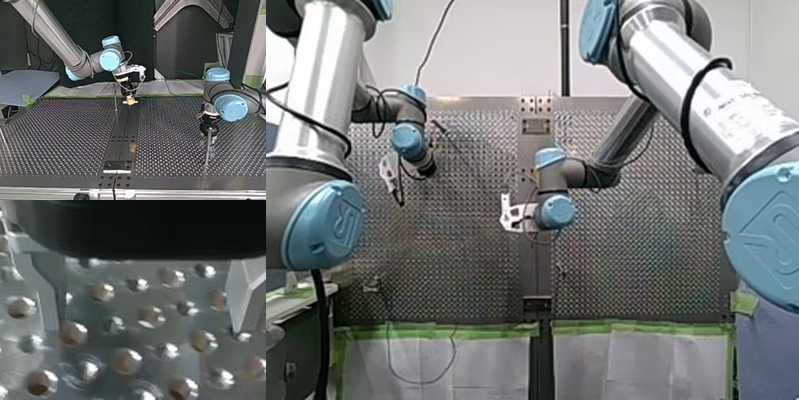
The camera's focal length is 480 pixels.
Depth to pixel (27, 364), please. [meters] Tell me briefly.
=> Roughly 0.149 metres from the viewpoint.
Let me know whether pixel (145, 297) is farther from the camera than 0.087 metres. Write 1 for yes and 0 for no.
=> 1
What depth would a depth sensor at the camera report for pixel (29, 316)? [meters] Tell me briefly.
=> 0.159 metres or so.
If you stretched a string from pixel (246, 324) straight to pixel (130, 269), how long would it be? [meters] Tell me briefly.
=> I get 0.046 metres.
